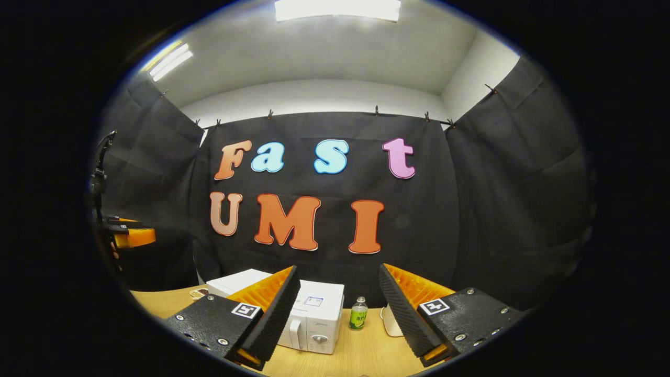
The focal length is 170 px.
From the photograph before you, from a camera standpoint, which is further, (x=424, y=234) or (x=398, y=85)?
(x=398, y=85)

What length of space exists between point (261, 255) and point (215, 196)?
0.529 meters

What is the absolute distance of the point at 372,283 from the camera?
0.705m

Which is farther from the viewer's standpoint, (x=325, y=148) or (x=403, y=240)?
(x=325, y=148)

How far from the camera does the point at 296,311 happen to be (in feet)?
1.044

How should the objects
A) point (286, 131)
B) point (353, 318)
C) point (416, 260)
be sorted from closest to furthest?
point (353, 318), point (416, 260), point (286, 131)

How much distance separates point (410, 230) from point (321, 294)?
546mm

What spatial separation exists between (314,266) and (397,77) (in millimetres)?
2425

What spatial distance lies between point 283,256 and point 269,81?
242.1 cm

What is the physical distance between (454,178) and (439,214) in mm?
278

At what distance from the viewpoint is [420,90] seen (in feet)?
5.489

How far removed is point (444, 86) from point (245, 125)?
245.5 cm

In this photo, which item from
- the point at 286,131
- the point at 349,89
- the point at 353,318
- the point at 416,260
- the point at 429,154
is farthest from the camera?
the point at 349,89

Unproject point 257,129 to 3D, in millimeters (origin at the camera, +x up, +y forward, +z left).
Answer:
(526, 1029, 571)

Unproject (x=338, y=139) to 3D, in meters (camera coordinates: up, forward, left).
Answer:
(0.354, 0.927, -0.017)

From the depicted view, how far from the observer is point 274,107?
156.4cm

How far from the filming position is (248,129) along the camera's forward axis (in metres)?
1.037

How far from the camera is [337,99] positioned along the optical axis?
1589 millimetres

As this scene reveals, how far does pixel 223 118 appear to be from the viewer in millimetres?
1546

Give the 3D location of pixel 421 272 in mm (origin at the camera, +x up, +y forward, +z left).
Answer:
(-469, 691, -445)

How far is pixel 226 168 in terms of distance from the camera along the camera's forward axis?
922 millimetres

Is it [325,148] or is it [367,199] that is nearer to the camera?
[367,199]

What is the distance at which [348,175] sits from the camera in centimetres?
84.8
